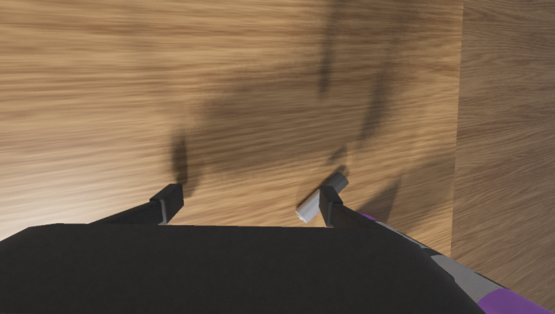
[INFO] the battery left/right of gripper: Right.
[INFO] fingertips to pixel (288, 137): 2.7cm to the right / 3.4cm up / 3.9cm forward.
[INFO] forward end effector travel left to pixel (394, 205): 7.4cm.
